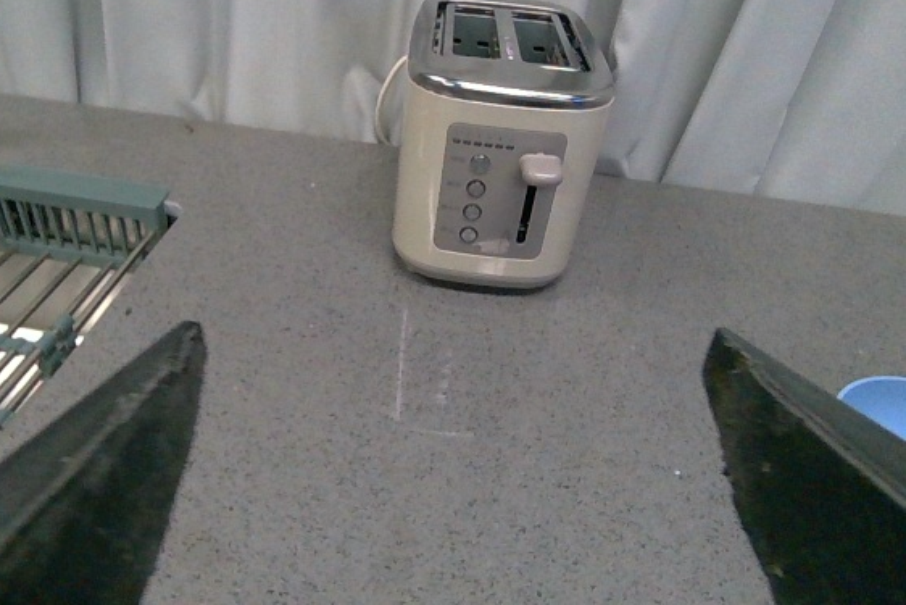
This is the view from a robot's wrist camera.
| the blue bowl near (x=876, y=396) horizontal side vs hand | right |
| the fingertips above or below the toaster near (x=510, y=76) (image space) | below |
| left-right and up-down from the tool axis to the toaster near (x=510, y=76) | 74 mm to the right, 66 mm down |
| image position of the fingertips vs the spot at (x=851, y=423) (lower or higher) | higher |
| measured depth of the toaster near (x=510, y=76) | 447 mm |
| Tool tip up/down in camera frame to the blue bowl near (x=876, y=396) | down |
